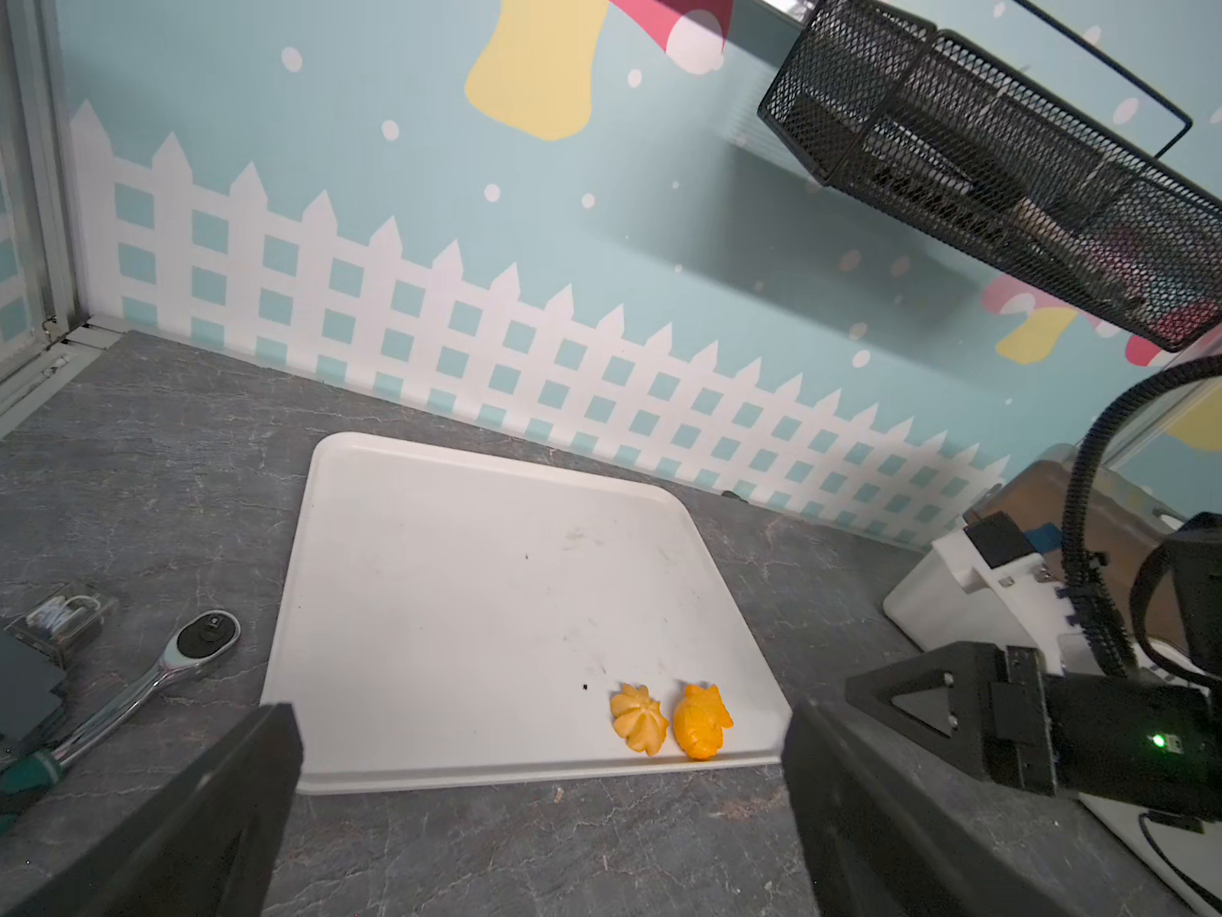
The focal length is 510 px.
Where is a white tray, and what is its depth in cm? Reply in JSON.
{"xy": [491, 587], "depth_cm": 39.8}
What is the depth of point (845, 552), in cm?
65.1
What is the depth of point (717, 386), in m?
0.606
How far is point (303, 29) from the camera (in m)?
0.394
